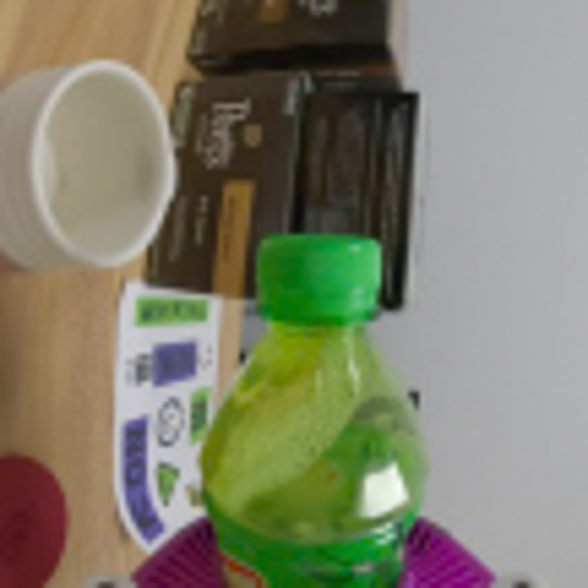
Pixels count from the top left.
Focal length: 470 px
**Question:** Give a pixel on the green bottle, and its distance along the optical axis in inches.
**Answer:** (313, 530), 3.3 in

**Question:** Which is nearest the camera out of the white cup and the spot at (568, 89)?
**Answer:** Out of the white cup and the spot at (568, 89), closest to the camera is the white cup.

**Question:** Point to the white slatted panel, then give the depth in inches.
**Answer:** I can't spot any white slatted panel.

